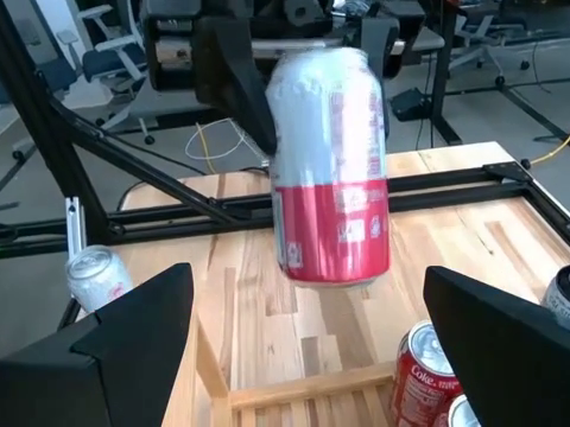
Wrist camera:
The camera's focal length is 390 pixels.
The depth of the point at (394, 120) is two hundred sixty-nine centimetres.
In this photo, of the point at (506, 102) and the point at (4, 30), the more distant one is the point at (506, 102).
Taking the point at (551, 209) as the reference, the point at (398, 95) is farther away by two hundred twenty-nine centimetres.
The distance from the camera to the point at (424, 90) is two hundred eighty-four centimetres.
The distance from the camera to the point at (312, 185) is nineteen centimetres.
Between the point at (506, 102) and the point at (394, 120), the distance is eighty-five centimetres.
